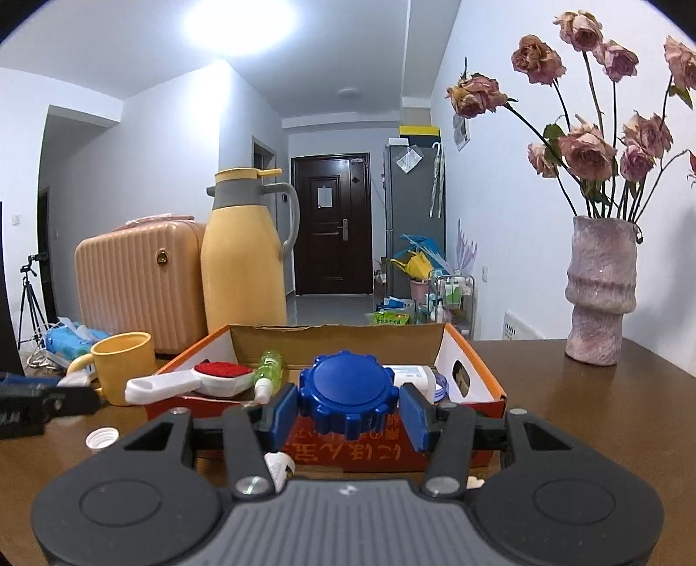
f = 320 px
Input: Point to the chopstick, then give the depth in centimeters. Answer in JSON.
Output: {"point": null, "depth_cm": null}
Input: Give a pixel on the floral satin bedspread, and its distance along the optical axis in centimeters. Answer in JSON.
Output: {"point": null, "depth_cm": null}
